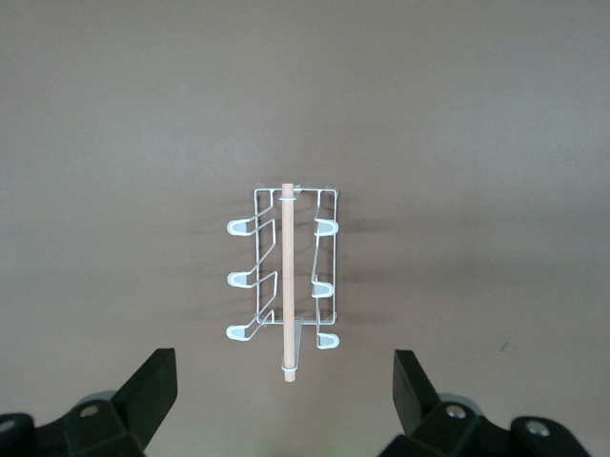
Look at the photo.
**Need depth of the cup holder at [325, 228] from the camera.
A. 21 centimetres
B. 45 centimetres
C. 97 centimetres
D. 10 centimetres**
B

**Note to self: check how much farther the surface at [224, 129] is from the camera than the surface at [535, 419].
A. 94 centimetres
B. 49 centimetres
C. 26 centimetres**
B

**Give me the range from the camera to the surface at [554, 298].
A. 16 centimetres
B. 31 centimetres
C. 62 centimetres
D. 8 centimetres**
C

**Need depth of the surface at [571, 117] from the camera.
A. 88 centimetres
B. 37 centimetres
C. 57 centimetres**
C

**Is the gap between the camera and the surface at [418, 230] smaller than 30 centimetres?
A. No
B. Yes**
A

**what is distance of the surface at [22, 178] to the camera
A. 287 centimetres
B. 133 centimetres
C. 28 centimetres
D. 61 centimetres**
D

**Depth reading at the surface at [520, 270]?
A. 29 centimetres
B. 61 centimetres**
B

